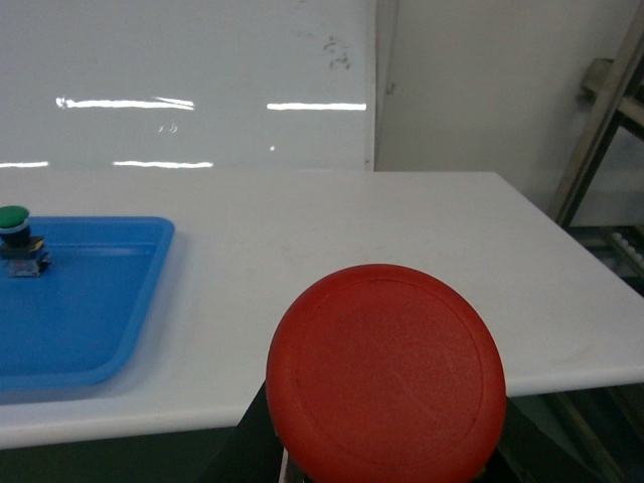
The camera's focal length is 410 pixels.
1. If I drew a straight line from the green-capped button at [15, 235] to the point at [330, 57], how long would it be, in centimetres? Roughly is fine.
The distance is about 56 centimetres.
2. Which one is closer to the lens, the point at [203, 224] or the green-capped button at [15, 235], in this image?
the green-capped button at [15, 235]
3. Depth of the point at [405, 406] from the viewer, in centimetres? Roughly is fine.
Somewhere near 6 centimetres.
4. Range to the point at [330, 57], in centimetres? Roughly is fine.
The camera is 74 centimetres from the point at [330, 57].
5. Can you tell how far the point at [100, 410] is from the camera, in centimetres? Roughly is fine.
Roughly 34 centimetres.
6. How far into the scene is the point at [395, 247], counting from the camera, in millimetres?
583 millimetres.
